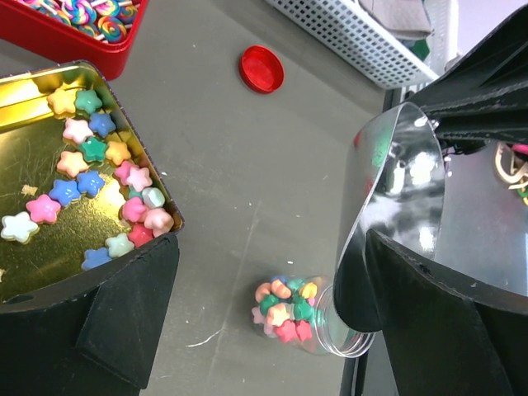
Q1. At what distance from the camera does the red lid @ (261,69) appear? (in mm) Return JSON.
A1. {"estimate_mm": 440}

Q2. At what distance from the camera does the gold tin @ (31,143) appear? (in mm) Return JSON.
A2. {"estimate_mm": 282}

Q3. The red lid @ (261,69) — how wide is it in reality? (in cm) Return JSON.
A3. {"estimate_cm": 6.4}

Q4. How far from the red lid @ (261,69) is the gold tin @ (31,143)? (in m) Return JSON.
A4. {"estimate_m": 0.285}

